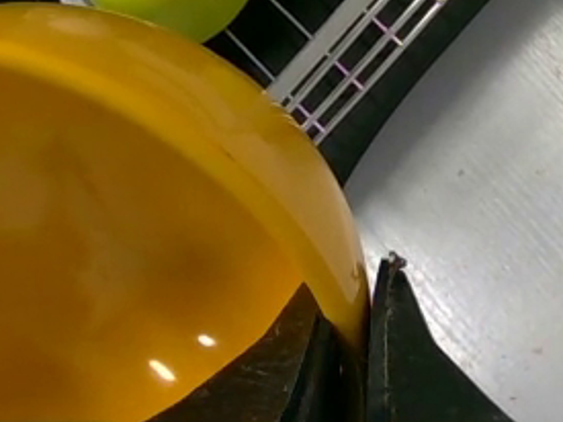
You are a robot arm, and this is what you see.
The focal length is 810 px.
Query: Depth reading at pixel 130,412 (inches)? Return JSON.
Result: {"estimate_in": 7}
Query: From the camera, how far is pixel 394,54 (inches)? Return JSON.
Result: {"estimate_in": 16}
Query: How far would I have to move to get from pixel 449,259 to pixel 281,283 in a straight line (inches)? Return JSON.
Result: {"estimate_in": 11}
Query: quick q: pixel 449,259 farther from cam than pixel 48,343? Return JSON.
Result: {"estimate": true}
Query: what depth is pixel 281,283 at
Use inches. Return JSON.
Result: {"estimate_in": 7}
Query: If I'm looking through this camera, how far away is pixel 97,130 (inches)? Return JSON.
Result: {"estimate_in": 7}
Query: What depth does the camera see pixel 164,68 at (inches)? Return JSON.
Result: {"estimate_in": 5}
